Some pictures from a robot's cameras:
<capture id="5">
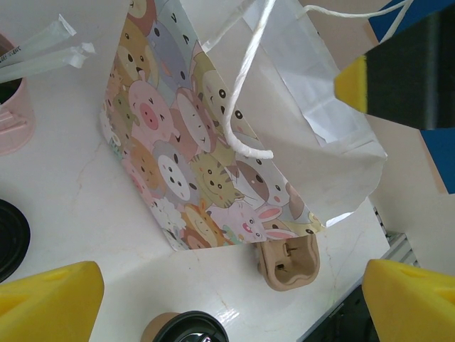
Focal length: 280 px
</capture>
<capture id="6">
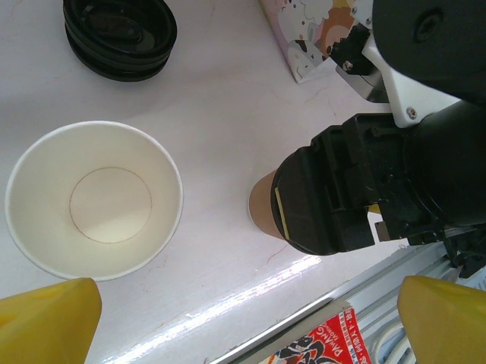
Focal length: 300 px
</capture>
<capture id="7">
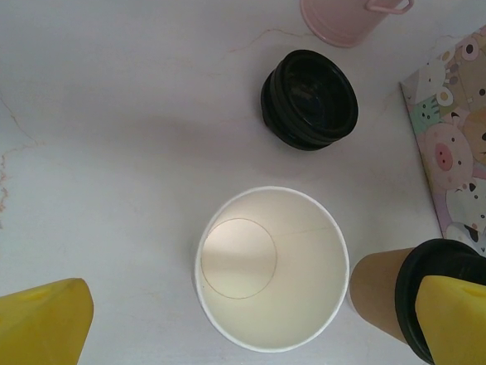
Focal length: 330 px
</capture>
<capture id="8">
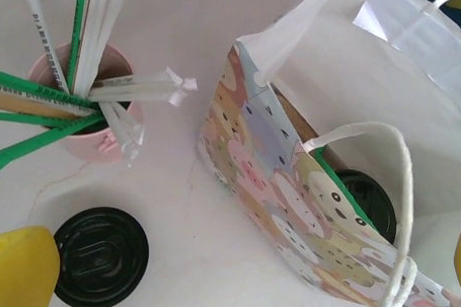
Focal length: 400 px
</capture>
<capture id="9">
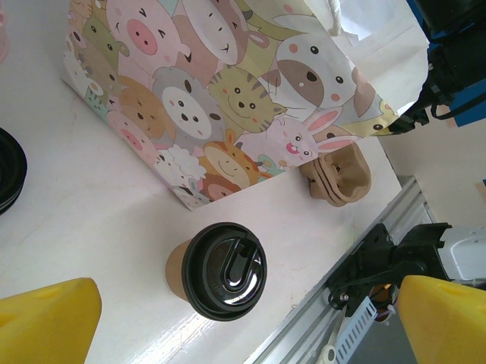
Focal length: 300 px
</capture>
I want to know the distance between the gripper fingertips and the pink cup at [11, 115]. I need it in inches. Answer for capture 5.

10.7

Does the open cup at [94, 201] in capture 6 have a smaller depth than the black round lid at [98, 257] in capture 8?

Yes.

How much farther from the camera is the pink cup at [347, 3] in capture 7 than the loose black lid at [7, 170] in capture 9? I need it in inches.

2.5

